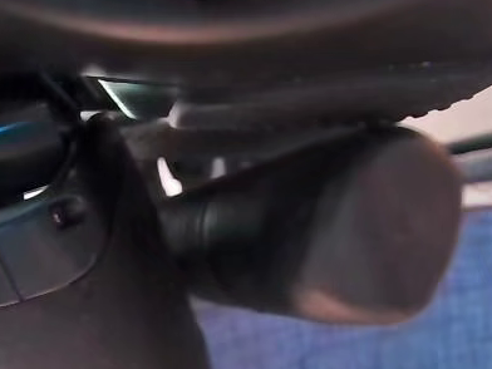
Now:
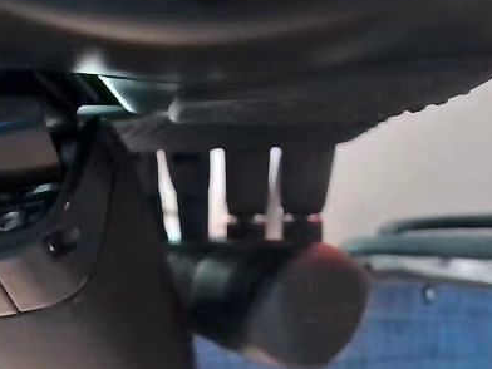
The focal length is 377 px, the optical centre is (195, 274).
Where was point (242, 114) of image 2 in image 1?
on the gripper
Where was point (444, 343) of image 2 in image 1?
[449, 277]
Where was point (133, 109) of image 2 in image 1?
on the gripper
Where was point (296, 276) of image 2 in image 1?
moved
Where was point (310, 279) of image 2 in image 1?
moved
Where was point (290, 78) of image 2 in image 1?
on the gripper
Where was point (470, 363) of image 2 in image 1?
[477, 293]
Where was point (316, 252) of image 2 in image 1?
moved
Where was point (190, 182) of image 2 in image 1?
moved
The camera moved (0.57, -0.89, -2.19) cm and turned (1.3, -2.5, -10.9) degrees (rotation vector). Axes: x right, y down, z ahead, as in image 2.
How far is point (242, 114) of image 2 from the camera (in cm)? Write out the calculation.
In image 1: it moves with the camera, so can't triangulate
Estimated depth: about 6.3 cm
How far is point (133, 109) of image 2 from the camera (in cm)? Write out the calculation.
In image 1: it moves with the camera, so can't triangulate
Estimated depth: about 6.4 cm
